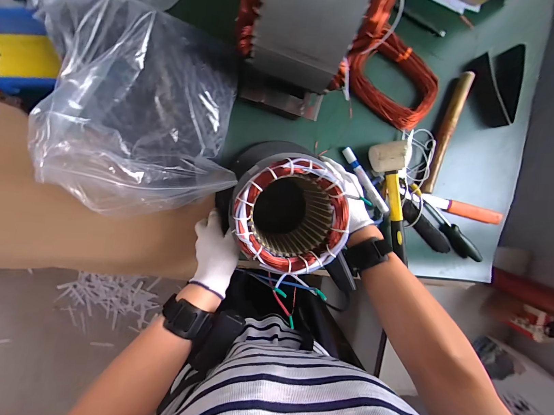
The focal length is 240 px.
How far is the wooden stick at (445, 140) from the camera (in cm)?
44.6
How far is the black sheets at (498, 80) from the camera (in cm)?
46.1
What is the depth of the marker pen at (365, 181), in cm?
43.9
